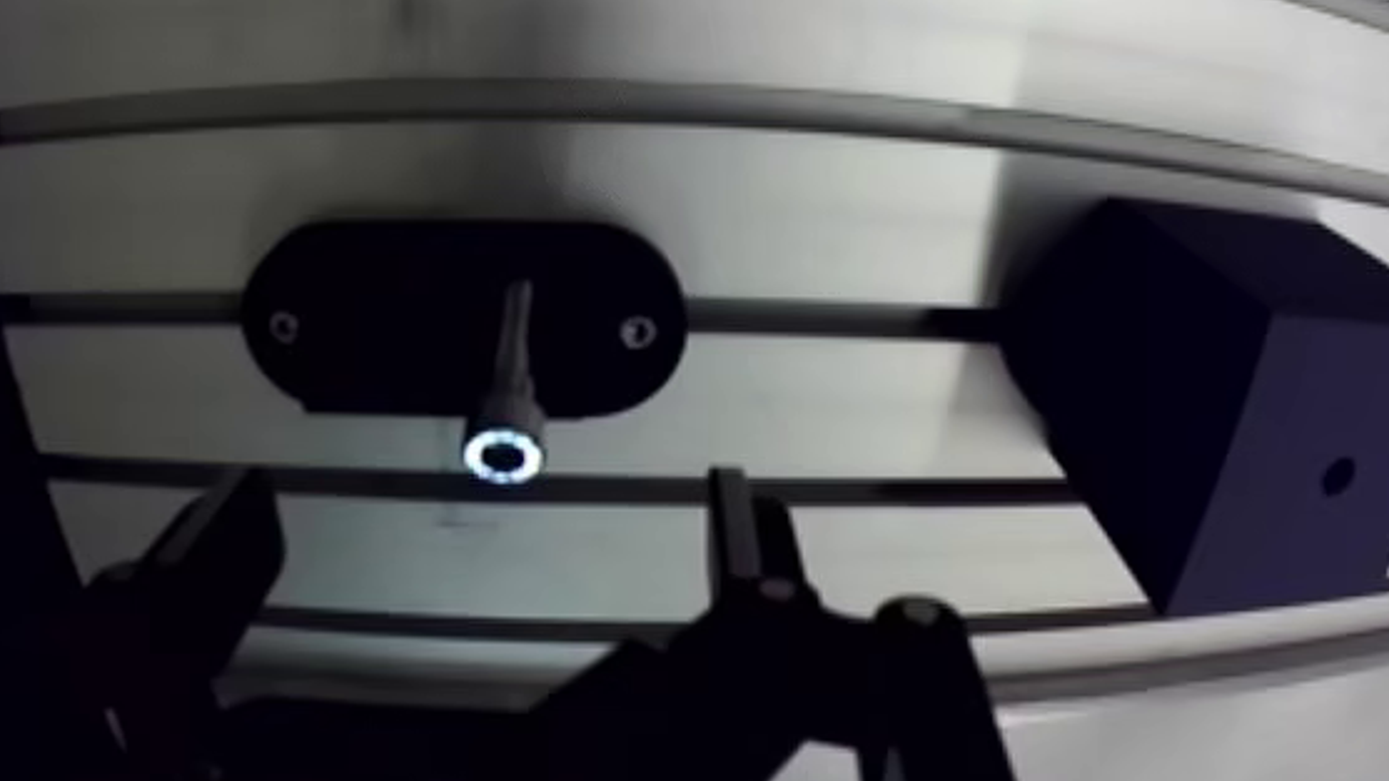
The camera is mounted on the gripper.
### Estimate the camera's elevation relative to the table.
0.206 m

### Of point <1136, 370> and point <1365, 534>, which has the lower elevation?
Point <1136, 370>

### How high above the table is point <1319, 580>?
0.071 m

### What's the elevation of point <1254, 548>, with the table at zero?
0.071 m

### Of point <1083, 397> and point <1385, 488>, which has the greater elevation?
Point <1385, 488>

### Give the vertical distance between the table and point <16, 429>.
0.000 m

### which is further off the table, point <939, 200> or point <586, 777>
Point <586, 777>

